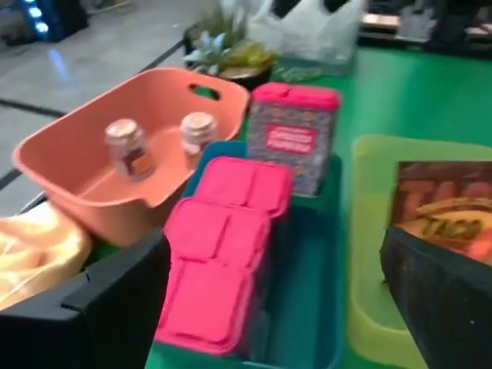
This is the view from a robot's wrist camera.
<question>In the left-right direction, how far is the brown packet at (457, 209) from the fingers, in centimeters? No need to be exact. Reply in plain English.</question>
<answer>Measured sideways from the fingers, the position of the brown packet at (457, 209) is 12 cm right.</answer>
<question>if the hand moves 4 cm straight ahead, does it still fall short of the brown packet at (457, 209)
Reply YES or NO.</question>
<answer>YES</answer>
